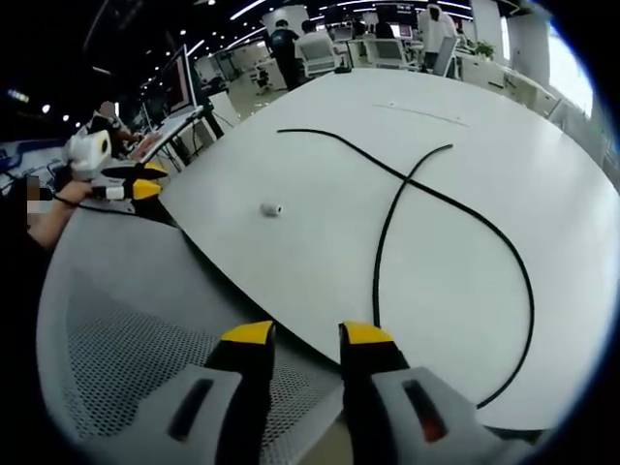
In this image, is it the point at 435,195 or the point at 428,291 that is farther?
the point at 435,195

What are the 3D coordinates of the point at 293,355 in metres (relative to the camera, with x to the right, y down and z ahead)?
(-0.018, 0.129, 0.193)

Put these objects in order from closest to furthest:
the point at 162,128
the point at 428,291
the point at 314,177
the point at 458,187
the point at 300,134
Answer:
the point at 428,291
the point at 458,187
the point at 314,177
the point at 300,134
the point at 162,128

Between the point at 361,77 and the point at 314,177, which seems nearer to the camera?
the point at 314,177

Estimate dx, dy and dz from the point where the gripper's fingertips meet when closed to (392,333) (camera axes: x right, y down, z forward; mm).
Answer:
(81, 40, 56)

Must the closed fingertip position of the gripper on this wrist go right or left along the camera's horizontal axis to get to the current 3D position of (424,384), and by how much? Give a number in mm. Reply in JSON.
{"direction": "right", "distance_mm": 34}

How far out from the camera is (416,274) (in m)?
0.21

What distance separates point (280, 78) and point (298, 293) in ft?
14.13

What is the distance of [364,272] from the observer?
0.753ft

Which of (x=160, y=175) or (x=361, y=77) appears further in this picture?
(x=361, y=77)

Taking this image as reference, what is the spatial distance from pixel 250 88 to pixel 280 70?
159.0 centimetres

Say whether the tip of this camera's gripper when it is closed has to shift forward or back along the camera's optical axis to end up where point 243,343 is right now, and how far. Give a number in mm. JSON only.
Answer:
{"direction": "back", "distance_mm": 44}

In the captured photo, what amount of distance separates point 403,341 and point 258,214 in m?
0.28

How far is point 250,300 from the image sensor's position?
10.15 inches

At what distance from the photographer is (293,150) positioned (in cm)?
42.3

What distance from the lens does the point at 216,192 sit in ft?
1.36

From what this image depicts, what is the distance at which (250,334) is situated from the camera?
0.293ft

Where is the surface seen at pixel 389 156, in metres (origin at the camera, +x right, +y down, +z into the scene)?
(0.146, -0.144, 0.334)

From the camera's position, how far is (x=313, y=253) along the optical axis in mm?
263

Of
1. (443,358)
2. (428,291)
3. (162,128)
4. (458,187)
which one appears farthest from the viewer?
(162,128)

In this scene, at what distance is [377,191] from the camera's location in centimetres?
29.4

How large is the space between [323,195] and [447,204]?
0.633 feet

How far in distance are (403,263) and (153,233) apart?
1.308ft

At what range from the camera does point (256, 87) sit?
3655 mm

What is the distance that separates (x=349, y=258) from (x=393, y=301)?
0.08 m

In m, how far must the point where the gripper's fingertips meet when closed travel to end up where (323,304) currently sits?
0.10

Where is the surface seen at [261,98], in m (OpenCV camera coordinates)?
(-1.005, -2.812, 3.434)
